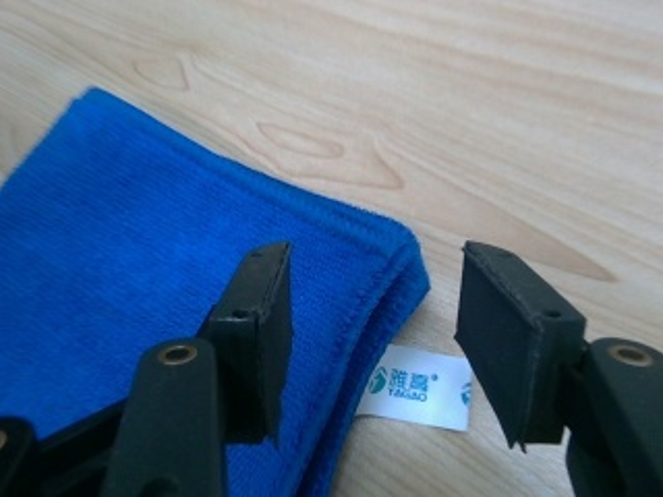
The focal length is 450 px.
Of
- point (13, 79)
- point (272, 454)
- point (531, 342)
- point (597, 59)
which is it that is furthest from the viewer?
point (13, 79)

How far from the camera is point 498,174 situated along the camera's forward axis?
154 mm

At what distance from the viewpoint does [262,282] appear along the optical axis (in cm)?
7.9

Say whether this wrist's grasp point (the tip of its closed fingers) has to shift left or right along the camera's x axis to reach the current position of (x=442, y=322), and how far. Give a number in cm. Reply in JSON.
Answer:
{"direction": "right", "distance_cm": 2.3}

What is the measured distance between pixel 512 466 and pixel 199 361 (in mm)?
95

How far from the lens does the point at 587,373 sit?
64 mm

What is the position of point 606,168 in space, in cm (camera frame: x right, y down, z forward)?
(9.3, -2.7, 15.0)

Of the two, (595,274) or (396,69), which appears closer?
(595,274)

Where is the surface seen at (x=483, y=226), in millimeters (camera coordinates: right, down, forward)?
(50, -7, 147)

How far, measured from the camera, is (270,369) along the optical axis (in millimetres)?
75

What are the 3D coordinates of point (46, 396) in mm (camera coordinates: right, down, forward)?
(-81, 42, 129)

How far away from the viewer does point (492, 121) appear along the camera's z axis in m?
0.163

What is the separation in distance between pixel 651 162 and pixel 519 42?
6.8 cm

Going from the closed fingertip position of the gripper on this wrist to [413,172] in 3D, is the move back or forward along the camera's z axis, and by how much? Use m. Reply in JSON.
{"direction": "forward", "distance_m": 0.046}

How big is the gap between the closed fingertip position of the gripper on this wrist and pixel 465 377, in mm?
44

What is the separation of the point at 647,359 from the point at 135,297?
5.25 inches

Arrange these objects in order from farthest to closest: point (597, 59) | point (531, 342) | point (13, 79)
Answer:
1. point (13, 79)
2. point (597, 59)
3. point (531, 342)

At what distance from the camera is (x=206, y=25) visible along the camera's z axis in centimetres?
20.0

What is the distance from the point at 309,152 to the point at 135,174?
0.201ft

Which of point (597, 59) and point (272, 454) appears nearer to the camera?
point (272, 454)

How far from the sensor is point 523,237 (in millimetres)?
144

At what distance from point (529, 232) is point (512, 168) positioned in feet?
0.081

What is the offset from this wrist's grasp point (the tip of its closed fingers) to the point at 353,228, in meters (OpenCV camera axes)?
(-0.005, -0.012, 0.015)

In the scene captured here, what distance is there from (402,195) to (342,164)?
0.025m

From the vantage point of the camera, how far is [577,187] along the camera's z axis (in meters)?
0.149

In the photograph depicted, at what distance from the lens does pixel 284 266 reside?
87mm
